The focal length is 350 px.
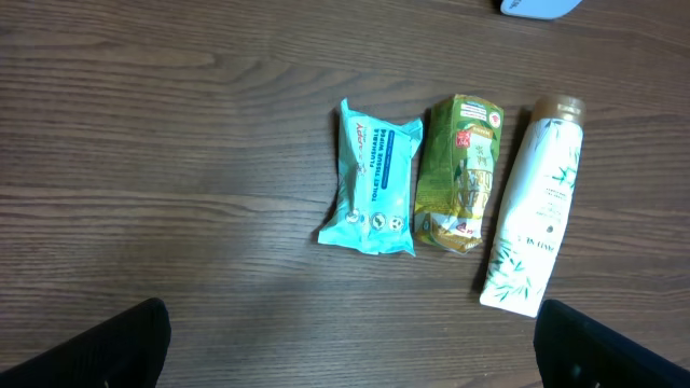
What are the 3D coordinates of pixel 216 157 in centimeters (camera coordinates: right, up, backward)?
(-10.8, 3.1, -29.1)

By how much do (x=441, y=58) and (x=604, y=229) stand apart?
257 mm

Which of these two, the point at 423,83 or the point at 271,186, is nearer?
the point at 271,186

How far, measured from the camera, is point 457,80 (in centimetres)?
35.8

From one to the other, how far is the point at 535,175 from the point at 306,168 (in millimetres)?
212

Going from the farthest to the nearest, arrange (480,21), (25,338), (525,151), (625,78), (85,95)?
(625,78) → (480,21) → (525,151) → (85,95) → (25,338)

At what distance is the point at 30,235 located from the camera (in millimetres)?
253

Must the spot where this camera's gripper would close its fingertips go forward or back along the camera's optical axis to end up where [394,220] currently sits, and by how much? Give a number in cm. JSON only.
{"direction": "forward", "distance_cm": 19.3}

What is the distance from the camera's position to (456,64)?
1.182 ft

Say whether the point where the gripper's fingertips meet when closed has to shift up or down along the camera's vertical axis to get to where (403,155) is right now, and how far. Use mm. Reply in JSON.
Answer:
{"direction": "up", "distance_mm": 67}

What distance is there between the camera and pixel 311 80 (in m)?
0.320

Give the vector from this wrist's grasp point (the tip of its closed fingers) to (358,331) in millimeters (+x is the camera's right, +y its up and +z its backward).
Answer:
(12, -84, -206)

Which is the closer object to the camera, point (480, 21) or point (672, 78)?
point (480, 21)

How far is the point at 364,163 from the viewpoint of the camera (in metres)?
0.287

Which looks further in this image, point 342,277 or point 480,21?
point 480,21

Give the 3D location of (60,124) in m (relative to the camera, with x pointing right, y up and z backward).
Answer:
(-0.220, 0.055, -0.267)

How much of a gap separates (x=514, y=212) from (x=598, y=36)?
0.269 m

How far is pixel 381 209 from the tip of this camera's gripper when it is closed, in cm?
19.4

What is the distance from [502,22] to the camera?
0.382 meters

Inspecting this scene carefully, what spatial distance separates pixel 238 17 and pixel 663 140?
19.70 inches

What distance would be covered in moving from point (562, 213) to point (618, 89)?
20.6 centimetres

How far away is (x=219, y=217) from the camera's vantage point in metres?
0.286

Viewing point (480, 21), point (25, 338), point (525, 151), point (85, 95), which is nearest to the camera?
point (25, 338)

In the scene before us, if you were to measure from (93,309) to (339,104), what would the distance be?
257 mm

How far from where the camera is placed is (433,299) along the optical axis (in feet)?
1.055

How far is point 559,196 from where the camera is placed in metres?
0.323

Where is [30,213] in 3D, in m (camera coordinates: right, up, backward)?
(-0.232, -0.014, -0.255)
